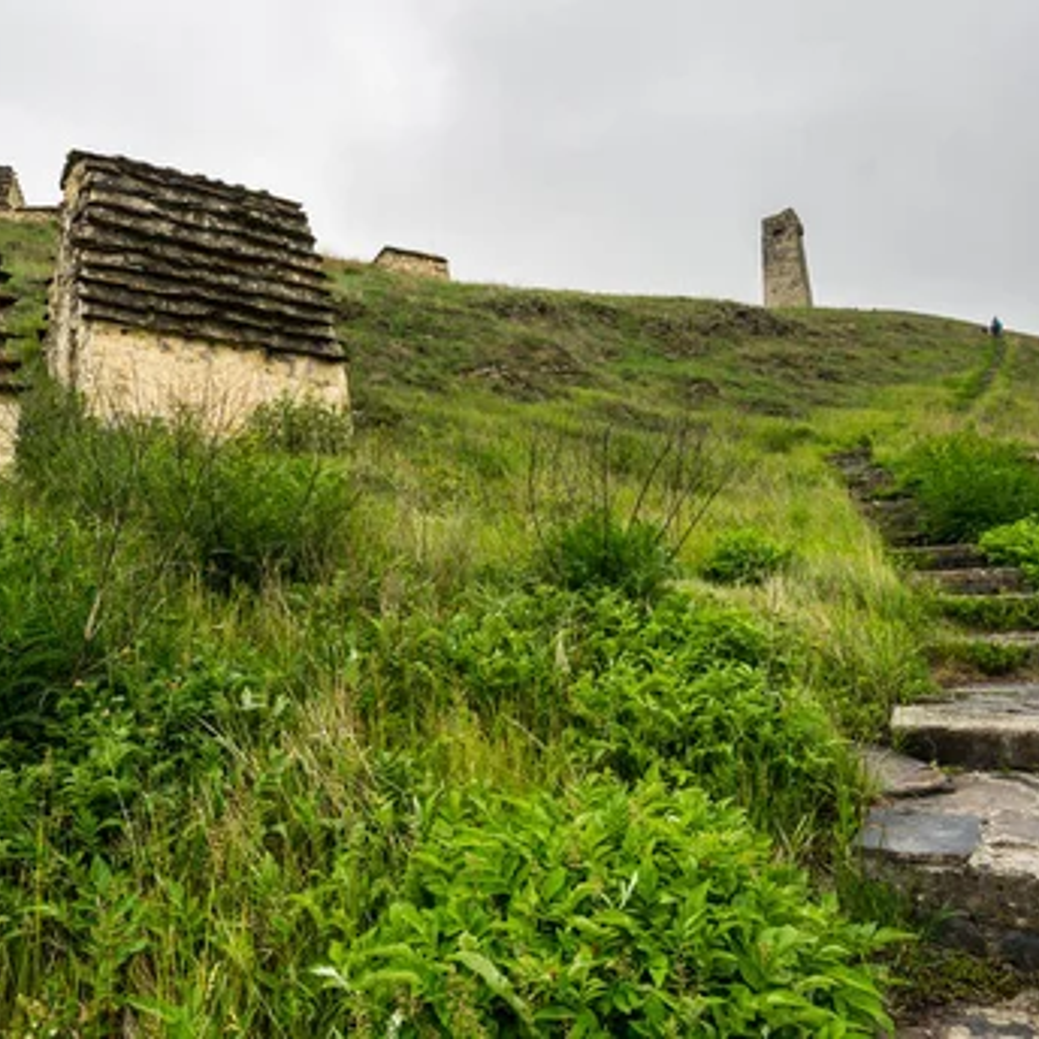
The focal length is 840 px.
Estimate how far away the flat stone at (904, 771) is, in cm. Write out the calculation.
Edges: (863, 768), (953, 784)
Physical span ~ 34.4 cm
Span in pixels = sqrt((953 - 863)**2 + (784 - 768)**2) = 91 px
Distance from the camera = focal length * physical span / span in pixels = 840 * 34.4 / 91 = 317.5 cm
